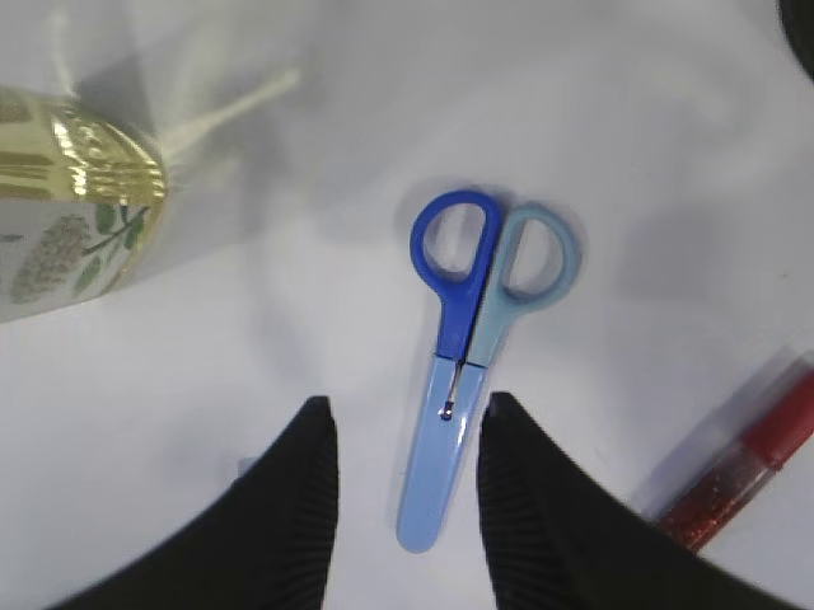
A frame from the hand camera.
How far laterally do the gripper fingers have to travel to be aligned with the pen holder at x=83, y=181? Roughly is fine. Use a full sentence. For the fingers to line up with the pen holder, the hand should shift 0.09m left.
Would the scissors remain out ahead of the end effector after it moves 0.04m forward? (yes/no) yes
Along the gripper's axis, how far is the pen holder ahead of the jaws? Roughly is fine. Use a full sentence. Only counting the approach direction, the pen holder is forward of the fingertip plane by 0.07m.
What is the lateral distance, with direction, from the gripper tips to the scissors? Roughly is fine. Use a full sentence. The off-center distance of the scissors from the gripper centerline is 0.03m right.
Using the camera on the wrist, should the hand be nudged up or down to point right at the pen holder? Use a full sentence. The gripper, to aim squarely at the pen holder, must move in the image up.
